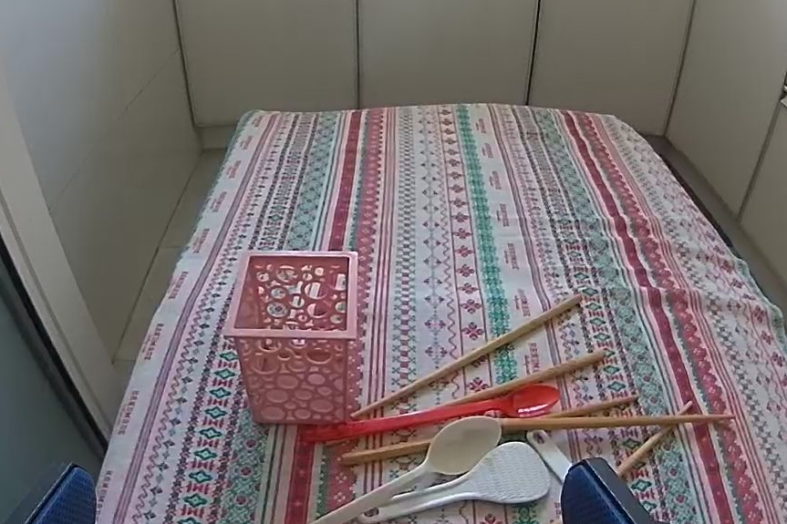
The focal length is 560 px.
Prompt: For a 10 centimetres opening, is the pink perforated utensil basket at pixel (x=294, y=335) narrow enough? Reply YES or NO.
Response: YES.

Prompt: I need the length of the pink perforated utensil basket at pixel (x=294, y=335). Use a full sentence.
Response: Taking its longest dimension, the pink perforated utensil basket at pixel (x=294, y=335) measures about 11.9 centimetres.

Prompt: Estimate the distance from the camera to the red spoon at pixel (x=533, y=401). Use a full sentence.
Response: The estimated depth of the red spoon at pixel (x=533, y=401) from the camera is 39.8 centimetres.

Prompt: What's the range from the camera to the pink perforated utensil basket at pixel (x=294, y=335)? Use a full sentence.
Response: The scene depth at the pink perforated utensil basket at pixel (x=294, y=335) is 32.2 centimetres.

